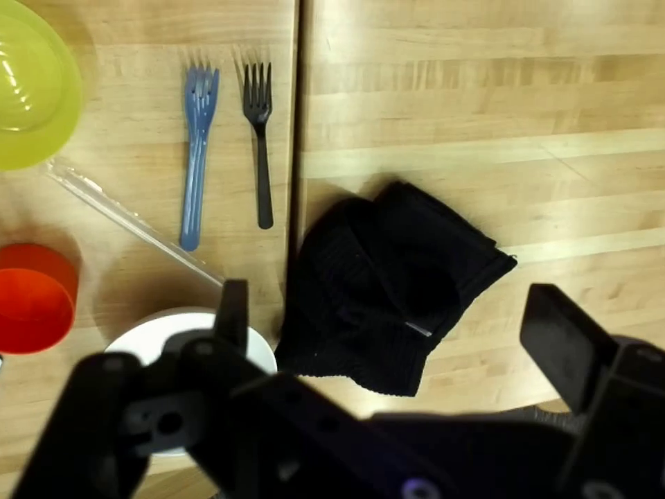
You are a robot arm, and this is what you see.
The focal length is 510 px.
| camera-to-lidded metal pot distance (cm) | No lidded metal pot visible |
| depth excess of the surface at x=479, y=374 over the blue fork @ x=196, y=159 (cm) | 28.4 |
